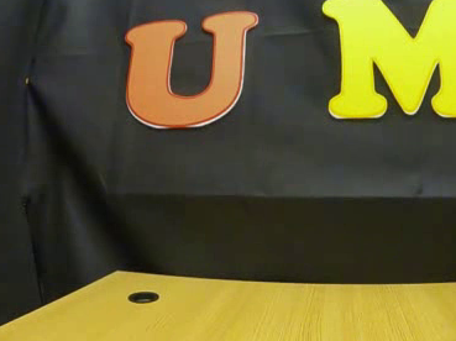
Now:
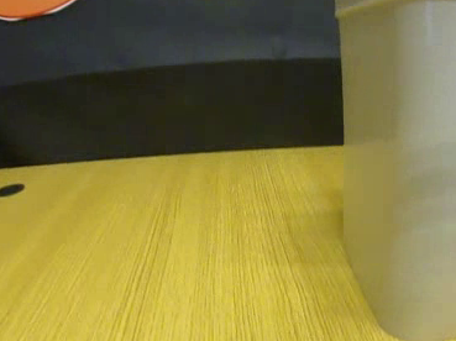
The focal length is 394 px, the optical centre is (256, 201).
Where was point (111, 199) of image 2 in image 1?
[253, 322]
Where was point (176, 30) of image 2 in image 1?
[318, 159]
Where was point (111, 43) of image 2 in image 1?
[257, 166]
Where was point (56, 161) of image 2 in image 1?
[191, 275]
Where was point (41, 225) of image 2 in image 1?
[181, 338]
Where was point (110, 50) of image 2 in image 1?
[256, 172]
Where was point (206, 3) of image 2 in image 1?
[348, 133]
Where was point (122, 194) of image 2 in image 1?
[263, 318]
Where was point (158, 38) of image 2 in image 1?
[303, 166]
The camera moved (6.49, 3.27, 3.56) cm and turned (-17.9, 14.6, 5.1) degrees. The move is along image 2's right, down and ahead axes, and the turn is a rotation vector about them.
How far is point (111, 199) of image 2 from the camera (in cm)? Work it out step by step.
In image 1: (253, 322)
Lens distortion: too large to triangulate
Depth by eye ≈ 52.9 cm
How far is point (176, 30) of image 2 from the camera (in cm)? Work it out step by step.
In image 1: (318, 159)
Lens distortion: too large to triangulate
Depth by eye ≈ 63.3 cm
